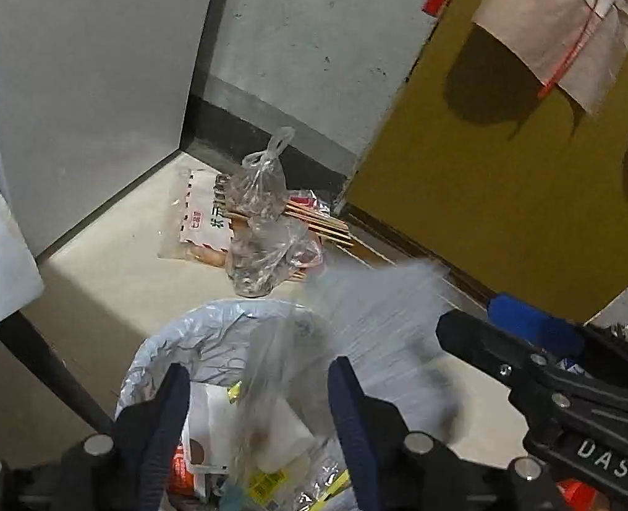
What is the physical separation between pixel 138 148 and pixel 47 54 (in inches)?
14.67

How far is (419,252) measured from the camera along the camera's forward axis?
93.8 centimetres

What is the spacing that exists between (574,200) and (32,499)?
881 millimetres

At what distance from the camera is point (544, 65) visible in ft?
1.545

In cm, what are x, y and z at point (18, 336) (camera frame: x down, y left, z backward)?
(4.0, 14.7, -14.6)

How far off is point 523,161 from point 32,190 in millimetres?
893

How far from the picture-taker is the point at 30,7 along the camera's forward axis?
0.948 ft

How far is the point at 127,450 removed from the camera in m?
0.069

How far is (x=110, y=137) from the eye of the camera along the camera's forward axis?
61.5 cm

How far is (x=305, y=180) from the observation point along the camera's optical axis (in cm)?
94.6

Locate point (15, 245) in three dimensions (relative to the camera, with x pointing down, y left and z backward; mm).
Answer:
(-8, 147, -147)

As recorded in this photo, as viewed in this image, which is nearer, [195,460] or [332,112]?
[195,460]

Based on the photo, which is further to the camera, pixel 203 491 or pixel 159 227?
pixel 159 227

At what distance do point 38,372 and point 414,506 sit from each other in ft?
0.680

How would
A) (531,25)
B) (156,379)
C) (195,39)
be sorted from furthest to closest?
(195,39), (531,25), (156,379)

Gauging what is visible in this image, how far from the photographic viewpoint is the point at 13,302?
0.433 feet

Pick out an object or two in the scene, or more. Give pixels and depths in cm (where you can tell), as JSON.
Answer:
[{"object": "bin liner", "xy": [159, 357]}, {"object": "door", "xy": [538, 185], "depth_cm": 68.1}]

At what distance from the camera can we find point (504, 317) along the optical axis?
0.193 metres
